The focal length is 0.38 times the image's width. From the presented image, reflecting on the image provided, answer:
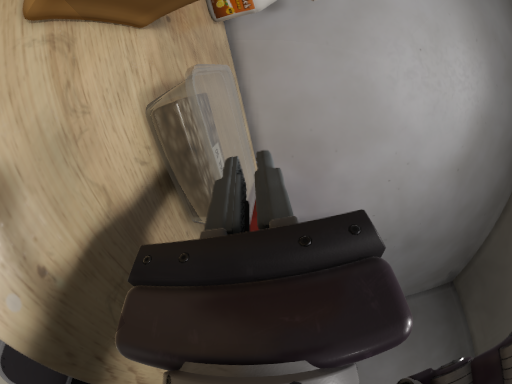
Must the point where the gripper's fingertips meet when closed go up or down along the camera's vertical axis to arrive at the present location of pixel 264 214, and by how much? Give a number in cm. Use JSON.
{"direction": "down", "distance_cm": 2.9}

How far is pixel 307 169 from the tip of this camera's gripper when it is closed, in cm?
51.1

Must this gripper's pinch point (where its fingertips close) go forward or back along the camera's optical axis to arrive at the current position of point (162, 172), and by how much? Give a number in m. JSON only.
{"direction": "forward", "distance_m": 0.027}

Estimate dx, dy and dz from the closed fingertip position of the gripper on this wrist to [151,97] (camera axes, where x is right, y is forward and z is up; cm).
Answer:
(-10.1, 0.7, 7.7)

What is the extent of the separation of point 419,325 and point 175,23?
6.886 feet

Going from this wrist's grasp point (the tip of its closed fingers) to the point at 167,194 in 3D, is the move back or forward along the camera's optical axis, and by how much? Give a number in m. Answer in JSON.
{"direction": "forward", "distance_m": 0.032}

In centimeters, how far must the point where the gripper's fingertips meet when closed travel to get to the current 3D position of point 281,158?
48.2

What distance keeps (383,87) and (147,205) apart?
0.632 metres

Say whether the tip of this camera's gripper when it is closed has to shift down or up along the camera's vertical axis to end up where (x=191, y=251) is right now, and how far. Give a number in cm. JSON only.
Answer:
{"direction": "down", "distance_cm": 4.0}

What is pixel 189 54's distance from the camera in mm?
228

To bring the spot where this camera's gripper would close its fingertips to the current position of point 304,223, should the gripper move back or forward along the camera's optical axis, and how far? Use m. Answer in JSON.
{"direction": "back", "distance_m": 0.086}

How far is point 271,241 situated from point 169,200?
0.156 meters

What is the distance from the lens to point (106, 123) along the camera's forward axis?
0.358 feet

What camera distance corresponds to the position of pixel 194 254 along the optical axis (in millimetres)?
65

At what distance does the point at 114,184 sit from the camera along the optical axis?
0.389ft

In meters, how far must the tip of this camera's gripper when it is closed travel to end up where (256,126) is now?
0.451

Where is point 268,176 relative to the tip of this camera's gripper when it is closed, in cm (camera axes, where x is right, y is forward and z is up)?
(1.1, -4.1, -0.9)

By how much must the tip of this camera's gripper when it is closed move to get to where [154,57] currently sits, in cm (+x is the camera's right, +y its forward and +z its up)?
(-10.7, 0.3, 12.8)

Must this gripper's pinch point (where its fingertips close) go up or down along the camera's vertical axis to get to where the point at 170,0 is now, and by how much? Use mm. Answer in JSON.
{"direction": "up", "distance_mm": 145}

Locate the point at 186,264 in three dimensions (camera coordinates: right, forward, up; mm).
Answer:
(-24, 62, -25)
